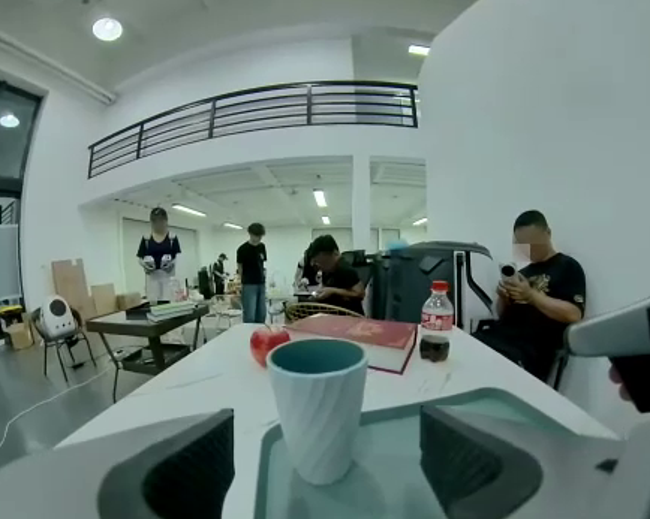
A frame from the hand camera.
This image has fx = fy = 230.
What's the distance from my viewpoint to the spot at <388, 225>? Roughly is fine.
Somewhere near 602 cm.
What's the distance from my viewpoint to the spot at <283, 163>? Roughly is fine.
Somewhere near 322 cm.
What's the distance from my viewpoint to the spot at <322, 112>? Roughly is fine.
Somewhere near 317 cm.
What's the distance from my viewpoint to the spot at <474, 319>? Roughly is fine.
Somewhere near 124 cm.
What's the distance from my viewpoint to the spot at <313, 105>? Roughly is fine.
Somewhere near 318 cm.
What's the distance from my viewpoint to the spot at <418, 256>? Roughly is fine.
Somewhere near 133 cm.
